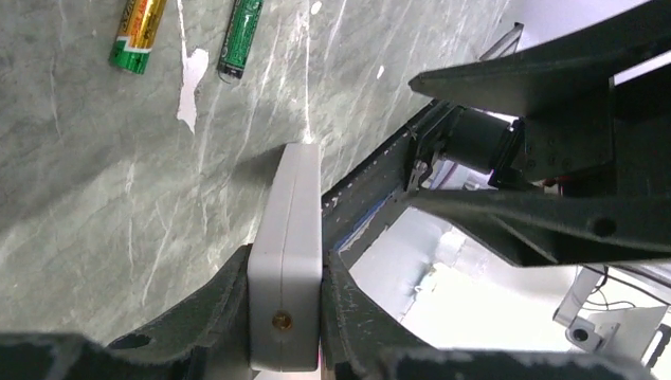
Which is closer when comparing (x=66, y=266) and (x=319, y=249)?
(x=319, y=249)

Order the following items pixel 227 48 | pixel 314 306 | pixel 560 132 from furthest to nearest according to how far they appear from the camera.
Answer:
pixel 560 132
pixel 227 48
pixel 314 306

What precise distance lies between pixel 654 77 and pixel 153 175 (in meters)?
0.224

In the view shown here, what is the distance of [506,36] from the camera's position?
650mm

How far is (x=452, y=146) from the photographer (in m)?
0.509

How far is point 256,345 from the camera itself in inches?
4.52

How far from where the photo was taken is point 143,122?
0.522 ft

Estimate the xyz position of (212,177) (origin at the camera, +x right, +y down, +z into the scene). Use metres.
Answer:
(-0.057, -0.006, 0.206)

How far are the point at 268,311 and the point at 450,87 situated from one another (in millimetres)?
163

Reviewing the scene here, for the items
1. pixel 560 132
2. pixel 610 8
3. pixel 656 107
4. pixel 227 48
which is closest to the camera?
pixel 227 48

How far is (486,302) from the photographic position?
1.122 meters

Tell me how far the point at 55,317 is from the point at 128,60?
0.097 meters

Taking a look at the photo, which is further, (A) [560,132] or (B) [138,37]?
(A) [560,132]

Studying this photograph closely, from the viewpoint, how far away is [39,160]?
130mm

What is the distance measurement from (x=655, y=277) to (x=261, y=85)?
0.801m

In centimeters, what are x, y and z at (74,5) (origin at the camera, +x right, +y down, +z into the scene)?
(-7.2, -5.1, 12.2)

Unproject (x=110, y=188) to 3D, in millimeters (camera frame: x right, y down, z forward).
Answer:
(-80, 0, 158)

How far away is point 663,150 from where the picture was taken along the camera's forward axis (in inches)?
7.70

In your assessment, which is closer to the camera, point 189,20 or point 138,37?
point 138,37

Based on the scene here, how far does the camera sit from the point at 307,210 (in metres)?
0.150

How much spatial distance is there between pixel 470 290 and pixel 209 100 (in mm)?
1040

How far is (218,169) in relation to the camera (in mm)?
208

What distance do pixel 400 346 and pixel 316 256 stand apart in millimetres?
47
